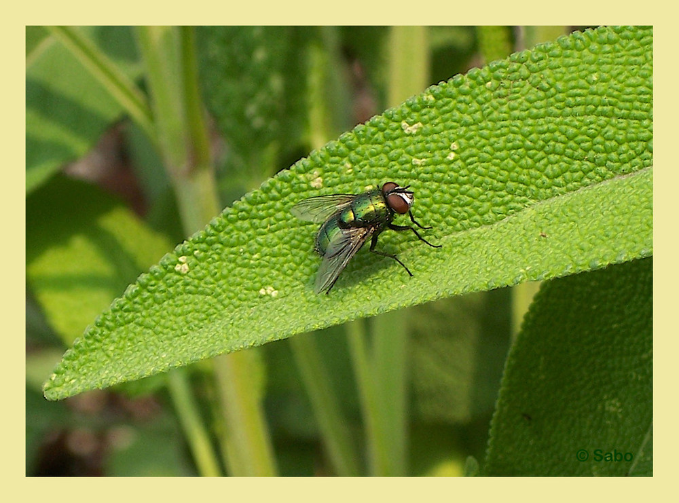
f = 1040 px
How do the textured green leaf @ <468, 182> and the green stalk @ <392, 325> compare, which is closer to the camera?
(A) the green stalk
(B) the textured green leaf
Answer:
B
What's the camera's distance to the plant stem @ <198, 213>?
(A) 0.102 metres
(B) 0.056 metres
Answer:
A
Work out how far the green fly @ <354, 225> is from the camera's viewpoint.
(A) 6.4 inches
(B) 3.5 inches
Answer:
B
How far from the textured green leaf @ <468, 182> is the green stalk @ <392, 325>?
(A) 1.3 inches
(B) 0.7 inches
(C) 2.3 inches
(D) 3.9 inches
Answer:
A
